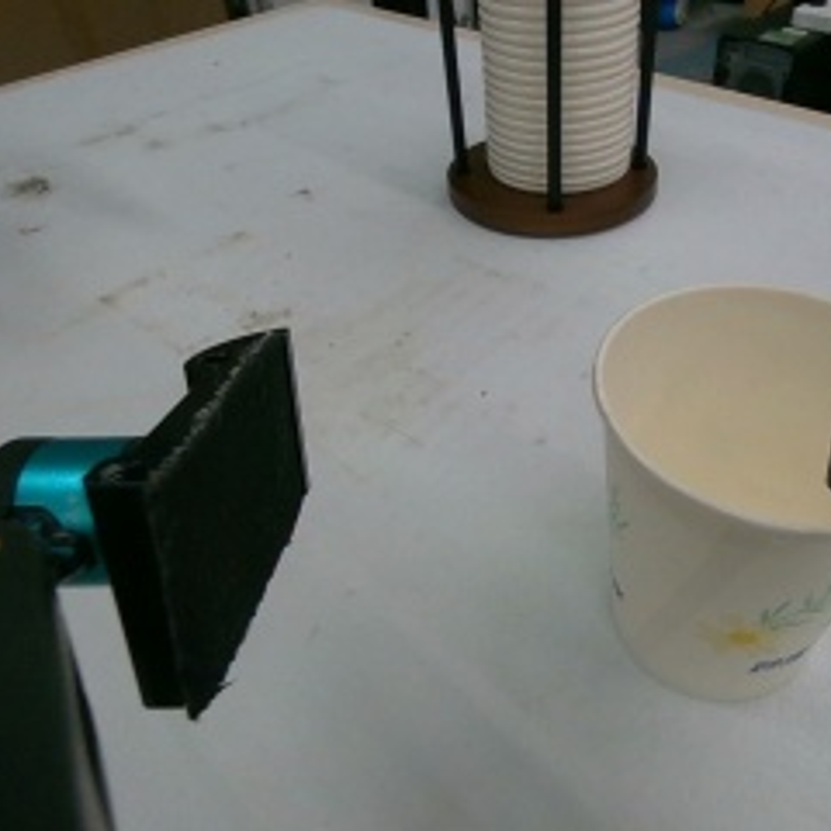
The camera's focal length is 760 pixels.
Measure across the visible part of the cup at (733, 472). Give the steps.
True size ~ 9.6 cm
Edge pixels: (731, 288), (737, 697)
Size in the image = sqrt((737 - 731)**2 + (697 - 288)**2) = 409 px
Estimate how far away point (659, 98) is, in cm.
48.3
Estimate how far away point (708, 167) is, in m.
0.404
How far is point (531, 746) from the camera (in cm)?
17.8
